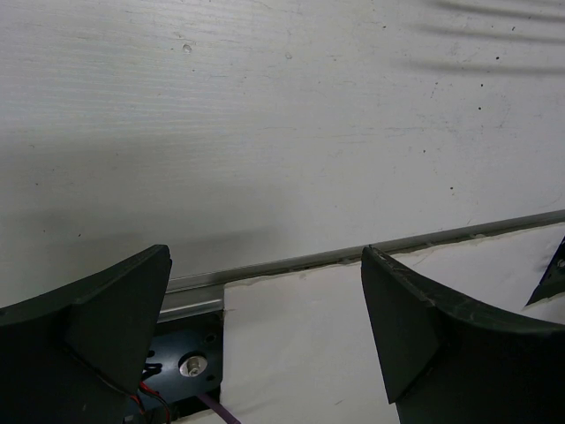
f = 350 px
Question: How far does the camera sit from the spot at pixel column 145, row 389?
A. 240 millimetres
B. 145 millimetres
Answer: A. 240 millimetres

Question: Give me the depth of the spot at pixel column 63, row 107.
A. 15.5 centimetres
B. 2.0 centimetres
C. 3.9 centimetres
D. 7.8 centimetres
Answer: A. 15.5 centimetres

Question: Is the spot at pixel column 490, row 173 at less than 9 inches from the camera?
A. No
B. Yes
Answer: A. No

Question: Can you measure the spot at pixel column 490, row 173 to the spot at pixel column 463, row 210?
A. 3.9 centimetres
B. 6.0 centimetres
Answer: A. 3.9 centimetres

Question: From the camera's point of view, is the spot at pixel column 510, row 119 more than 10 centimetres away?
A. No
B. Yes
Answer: B. Yes

